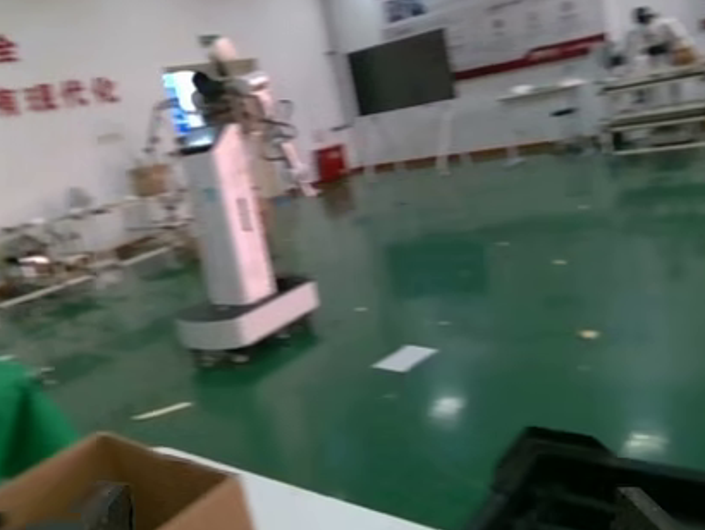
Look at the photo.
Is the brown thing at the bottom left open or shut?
It is open at the top.
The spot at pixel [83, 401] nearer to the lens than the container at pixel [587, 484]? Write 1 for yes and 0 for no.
0
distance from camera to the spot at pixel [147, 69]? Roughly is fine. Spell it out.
seven hundred eighteen centimetres
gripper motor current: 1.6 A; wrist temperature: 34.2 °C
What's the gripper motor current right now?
1.6 A
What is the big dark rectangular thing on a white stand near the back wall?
A display screen or board
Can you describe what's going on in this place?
This is a large indoor room with a shiny green floor and white walls with red Chinese characters on them. A tall white robot on a wheeled base stands to the left, with a dark screen on a stand and tables further back. Some scraps lie on the floor, and the picture is tilted and blurry.
